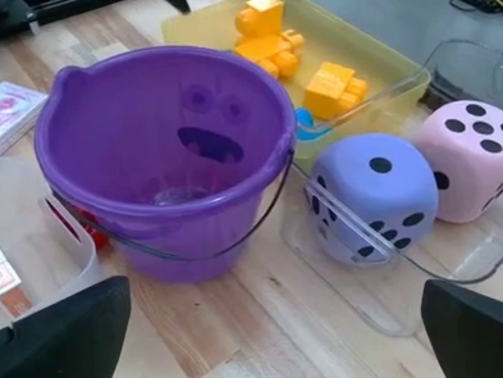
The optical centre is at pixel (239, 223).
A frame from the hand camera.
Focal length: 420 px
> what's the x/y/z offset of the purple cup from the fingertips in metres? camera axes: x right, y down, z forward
(-0.073, -0.097, 0.252)
